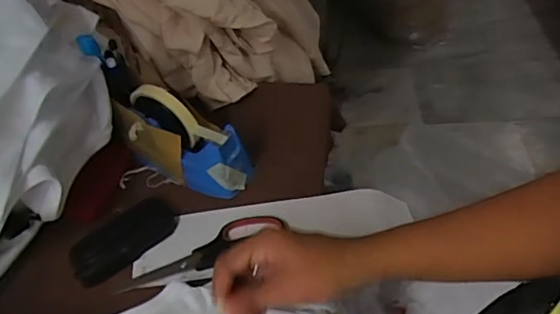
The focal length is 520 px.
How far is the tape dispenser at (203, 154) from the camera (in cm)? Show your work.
Edges: (112, 100), (250, 177)
Real span parallel to the image plane ≈ 17.8 cm
Span in pixels = √((250 - 112)² + (177 - 100)²) = 158 px
Depth = focal length · real span / span in pixels = 520 · 17.8 / 158 = 58.6 cm
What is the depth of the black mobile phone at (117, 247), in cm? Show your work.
Edges: (74, 274), (174, 210)
Real span parallel to the image plane ≈ 12.6 cm
Span in pixels = √((174 - 74)² + (274 - 210)²) = 119 px
Depth = focal length · real span / span in pixels = 520 · 12.6 / 119 = 55.1 cm
